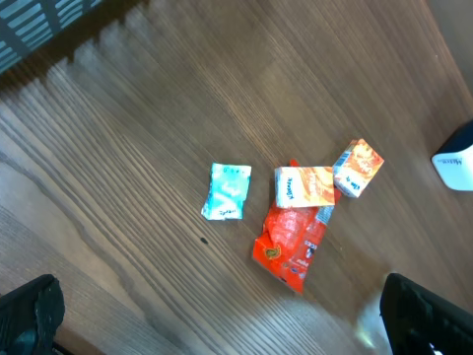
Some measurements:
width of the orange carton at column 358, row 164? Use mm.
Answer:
56 millimeters
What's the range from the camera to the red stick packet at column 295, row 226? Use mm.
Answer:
431 millimeters
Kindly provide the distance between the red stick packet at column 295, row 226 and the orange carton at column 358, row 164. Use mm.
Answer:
137 millimeters
